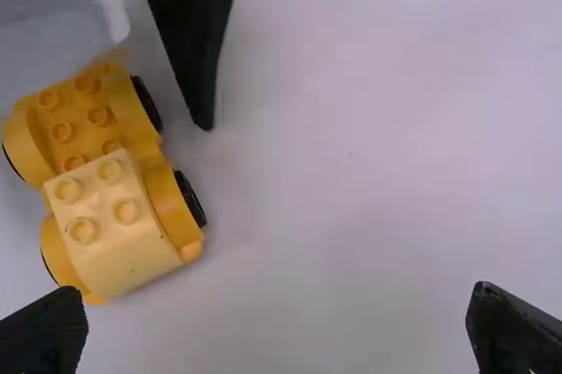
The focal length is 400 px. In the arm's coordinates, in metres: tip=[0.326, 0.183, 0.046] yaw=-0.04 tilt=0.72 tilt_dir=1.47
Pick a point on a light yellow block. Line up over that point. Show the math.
Light yellow block: at (115, 241)
Going straight down, the gripper lands at: (266, 291)
Offset right in the picture ≈ -0.054 m
Offset up in the picture ≈ 0.019 m
Picture right, in the arm's axes = (cos(yaw), sin(yaw)) = (cos(-0.04), sin(-0.04)) = (0.999, -0.040)
Picture up, in the arm's axes = (-sin(yaw), cos(yaw)) = (0.040, 0.999)
Move = offset right × picture right + offset up × picture up = -0.054 × (0.999, -0.040) + 0.019 × (0.040, 0.999) = (-0.053, 0.021) m
Target = tip + move = (0.326, 0.183) + (-0.053, 0.021) = (0.273, 0.204) m
Distance to move = √((-0.053)² + 0.021²) = 0.057 m
Lined up to begin with (within 0.02 m)? 0.057 ≥ 0.02, so no
